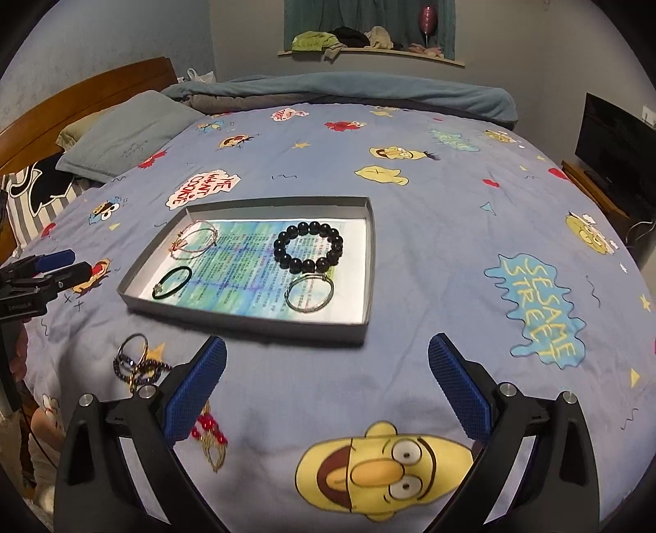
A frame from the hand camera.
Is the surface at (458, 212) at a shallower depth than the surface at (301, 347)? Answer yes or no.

no

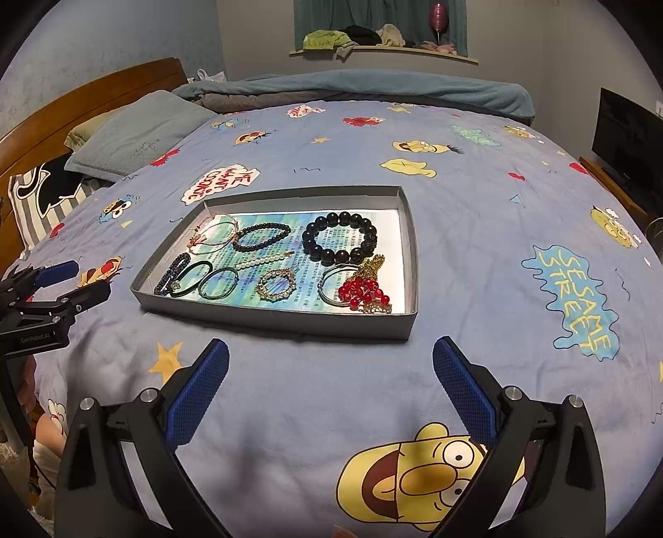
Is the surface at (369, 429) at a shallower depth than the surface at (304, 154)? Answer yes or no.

yes

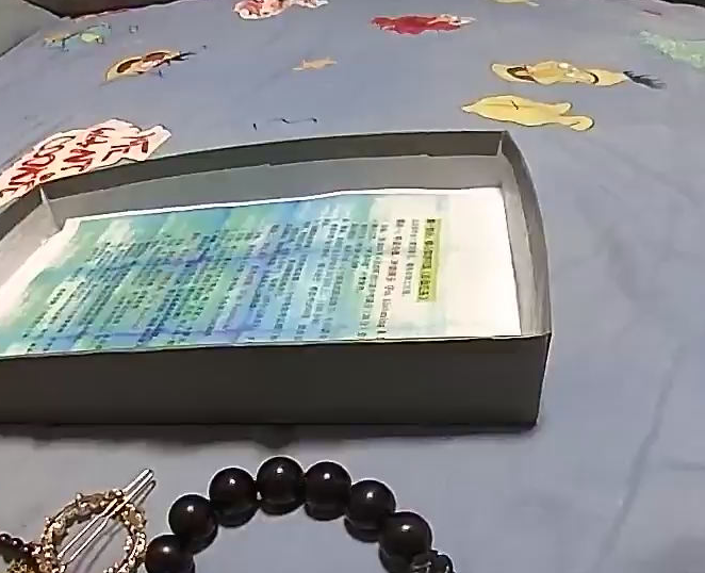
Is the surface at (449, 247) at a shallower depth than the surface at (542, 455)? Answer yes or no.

no

